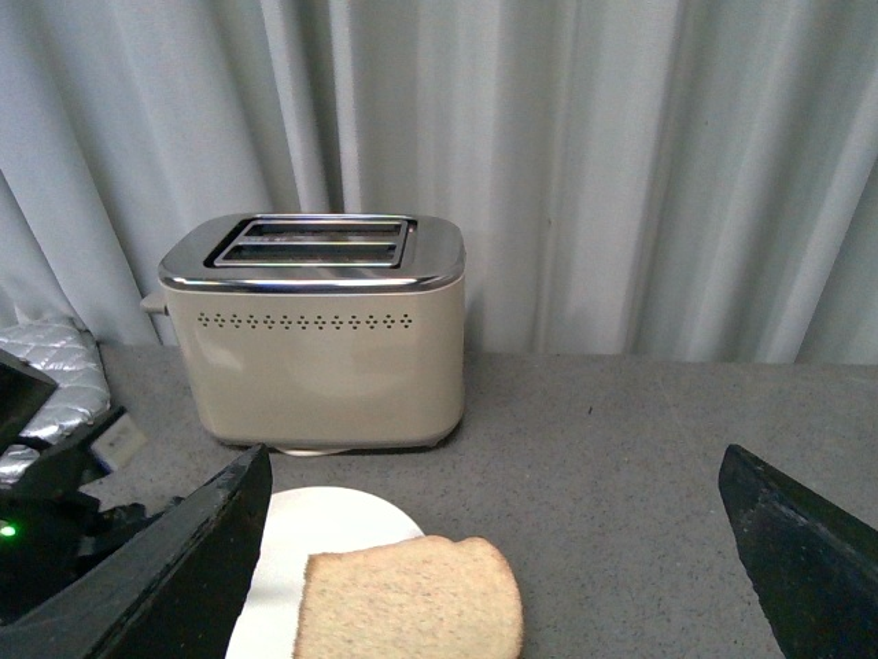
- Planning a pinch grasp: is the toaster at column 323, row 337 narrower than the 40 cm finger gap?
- yes
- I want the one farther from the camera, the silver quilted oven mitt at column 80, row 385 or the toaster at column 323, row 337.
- the silver quilted oven mitt
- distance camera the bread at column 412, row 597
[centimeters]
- around 35.7 cm
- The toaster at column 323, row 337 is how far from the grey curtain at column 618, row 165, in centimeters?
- around 34.7 cm
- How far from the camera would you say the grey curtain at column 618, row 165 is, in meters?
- around 0.555 m
